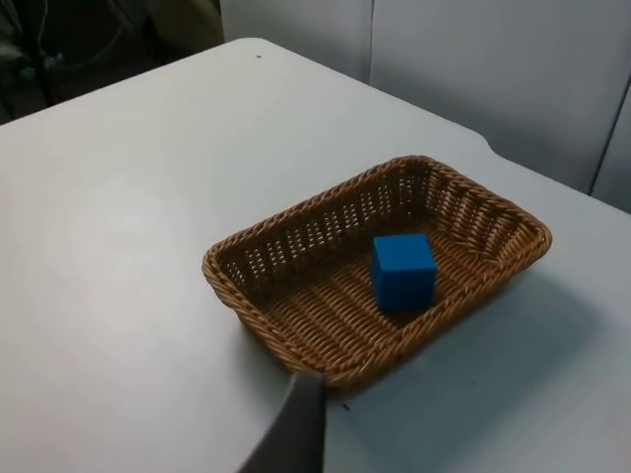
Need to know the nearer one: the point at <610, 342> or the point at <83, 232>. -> point at <610, 342>
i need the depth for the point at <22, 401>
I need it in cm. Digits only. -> 49.7
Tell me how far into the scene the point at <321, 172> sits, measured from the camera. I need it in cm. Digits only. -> 75.3
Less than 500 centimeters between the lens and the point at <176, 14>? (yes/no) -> yes
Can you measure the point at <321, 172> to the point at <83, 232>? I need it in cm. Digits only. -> 28.6
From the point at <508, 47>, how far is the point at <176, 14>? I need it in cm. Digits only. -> 178.5
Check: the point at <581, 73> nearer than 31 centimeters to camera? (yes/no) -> no
